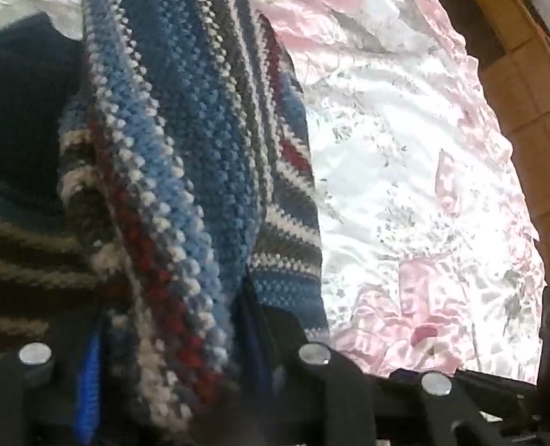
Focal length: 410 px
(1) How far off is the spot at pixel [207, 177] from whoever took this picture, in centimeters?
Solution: It's 11.4 cm away.
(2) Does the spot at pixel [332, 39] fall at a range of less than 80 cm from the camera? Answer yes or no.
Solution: Yes.
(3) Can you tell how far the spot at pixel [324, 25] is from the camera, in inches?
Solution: The spot at pixel [324, 25] sits about 16.9 in away.
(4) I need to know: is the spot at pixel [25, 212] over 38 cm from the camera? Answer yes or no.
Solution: No.
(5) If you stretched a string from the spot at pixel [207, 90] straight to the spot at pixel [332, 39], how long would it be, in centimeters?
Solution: Just about 35.3 cm.
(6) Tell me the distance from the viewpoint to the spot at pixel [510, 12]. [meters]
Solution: Maybe 1.510 m.
